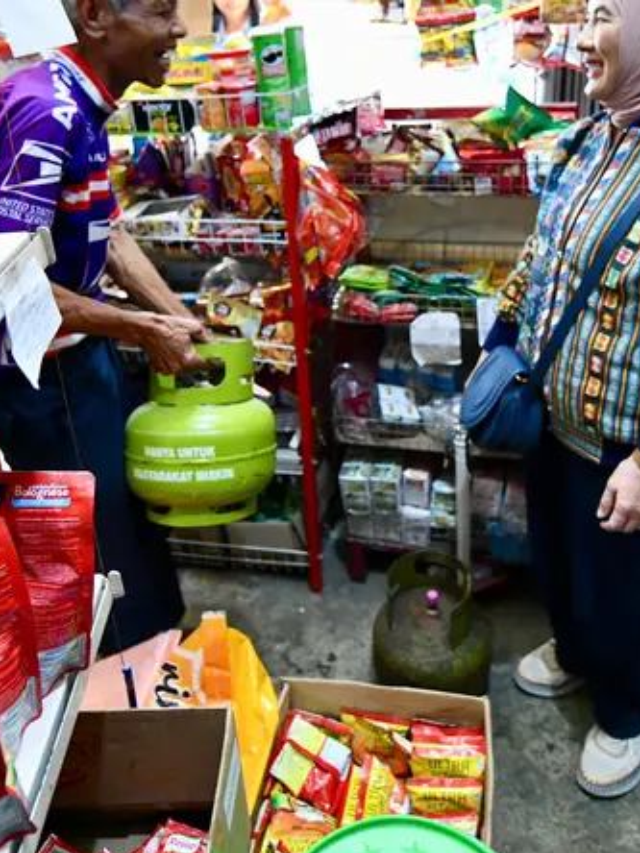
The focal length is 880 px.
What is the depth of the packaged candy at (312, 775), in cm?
180.6
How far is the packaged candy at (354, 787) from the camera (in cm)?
180.5
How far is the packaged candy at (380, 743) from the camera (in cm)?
190.9
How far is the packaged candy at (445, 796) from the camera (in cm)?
176.6
